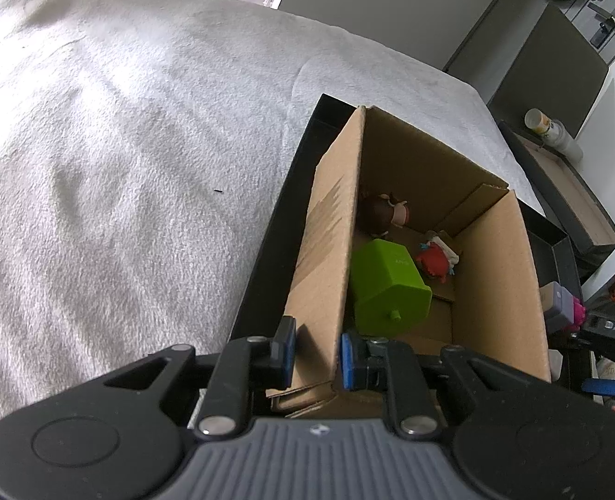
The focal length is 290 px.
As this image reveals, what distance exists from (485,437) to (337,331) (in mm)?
71

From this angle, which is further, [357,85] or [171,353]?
[357,85]

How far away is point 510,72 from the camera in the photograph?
0.510m

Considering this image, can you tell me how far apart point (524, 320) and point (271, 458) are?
0.614ft

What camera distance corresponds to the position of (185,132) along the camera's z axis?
0.229 meters

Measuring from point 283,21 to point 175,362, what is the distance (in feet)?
1.992

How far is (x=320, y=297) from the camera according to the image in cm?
13.3

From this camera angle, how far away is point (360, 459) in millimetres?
46

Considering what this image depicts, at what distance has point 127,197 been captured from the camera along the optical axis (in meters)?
0.184

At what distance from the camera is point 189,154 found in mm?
219

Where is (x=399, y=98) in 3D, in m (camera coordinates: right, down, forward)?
(0.141, -0.234, 0.385)

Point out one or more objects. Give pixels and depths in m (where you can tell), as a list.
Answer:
- green block toy (387, 289)
- grey blanket (114, 141): 0.203 m
- cardboard box (327, 229)

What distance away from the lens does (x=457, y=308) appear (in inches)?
8.60

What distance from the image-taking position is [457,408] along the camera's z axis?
6.8cm

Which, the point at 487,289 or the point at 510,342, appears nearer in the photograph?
the point at 510,342

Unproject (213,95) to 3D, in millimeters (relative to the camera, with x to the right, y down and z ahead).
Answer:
(-103, -165, 266)

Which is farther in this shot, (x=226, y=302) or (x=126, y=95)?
(x=126, y=95)

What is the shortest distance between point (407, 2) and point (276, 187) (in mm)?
1191
